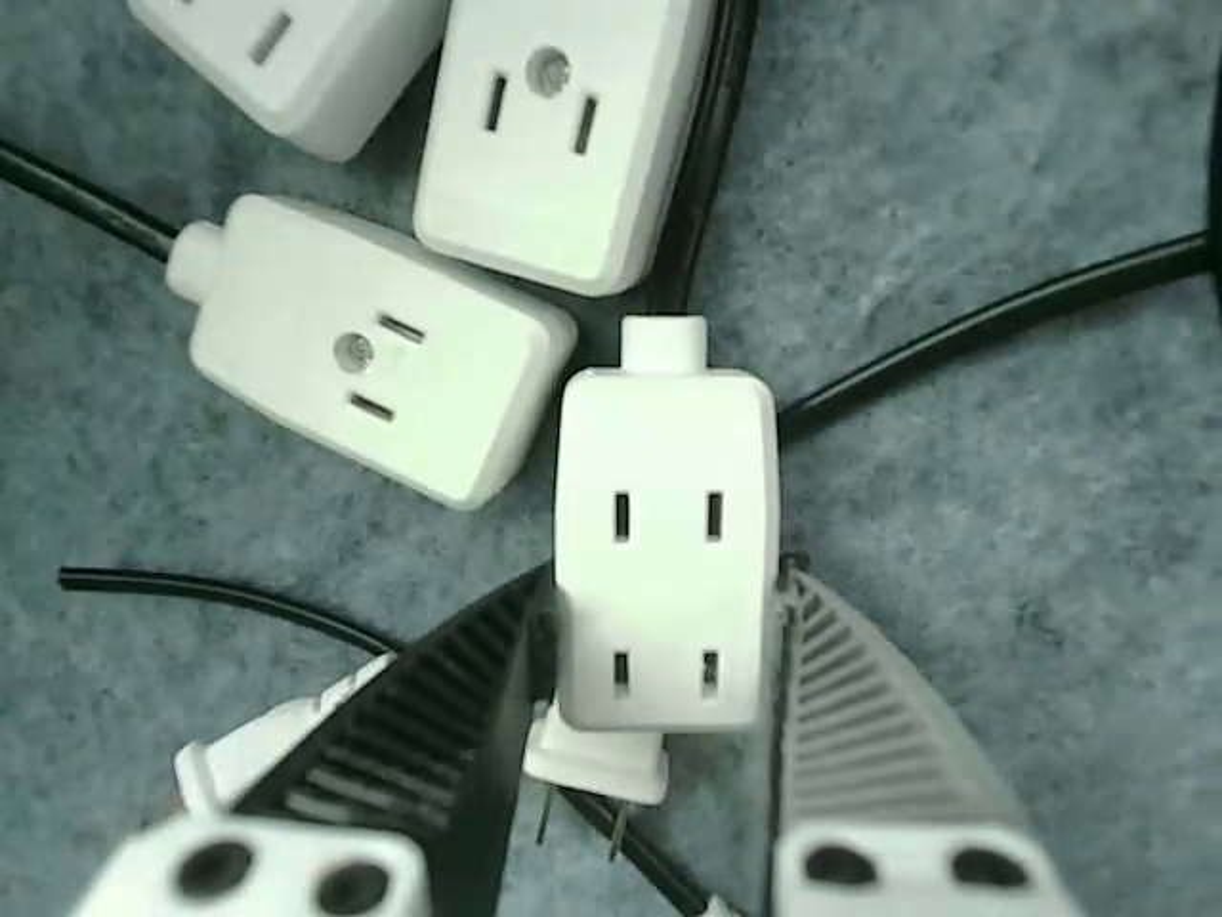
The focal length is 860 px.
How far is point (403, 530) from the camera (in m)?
0.130
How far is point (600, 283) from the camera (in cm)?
9.8
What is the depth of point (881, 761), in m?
0.088
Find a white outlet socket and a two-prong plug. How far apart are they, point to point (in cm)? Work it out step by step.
White outlet socket: at (663, 478), depth ≈ 10.8 cm
Two-prong plug: at (594, 761), depth ≈ 12.4 cm
Offset across the image ≈ 4.2 cm
Depth offset = 12.4 - 10.8 = 1.6 cm
Straight-line distance = sqrt(offset across the image^2 + depth offset^2) = sqrt(4.2^2 + 1.6^2) = 4.5 cm
